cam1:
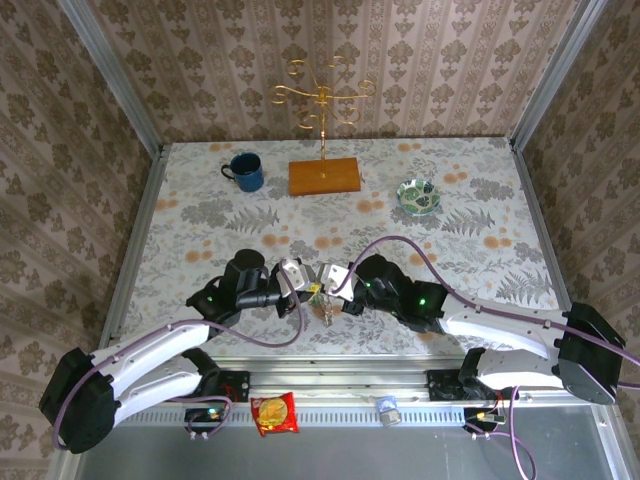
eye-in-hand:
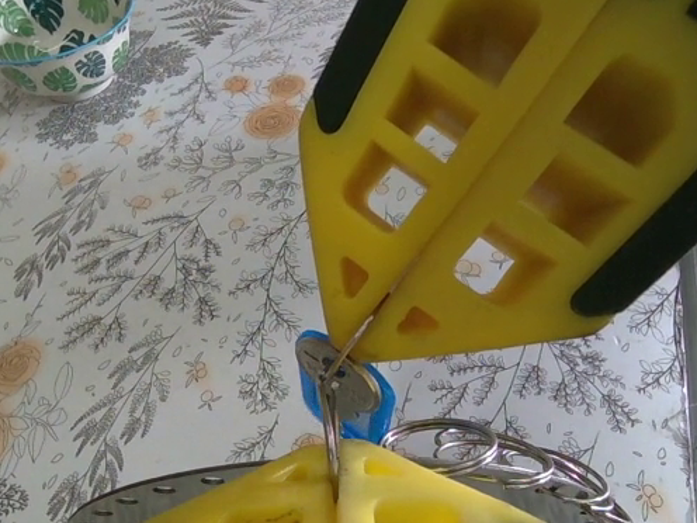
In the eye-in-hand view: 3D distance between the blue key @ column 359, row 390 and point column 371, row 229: 1.3 inches.
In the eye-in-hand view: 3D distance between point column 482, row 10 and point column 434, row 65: 0.4 inches.
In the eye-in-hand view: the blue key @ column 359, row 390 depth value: 3.8 inches.
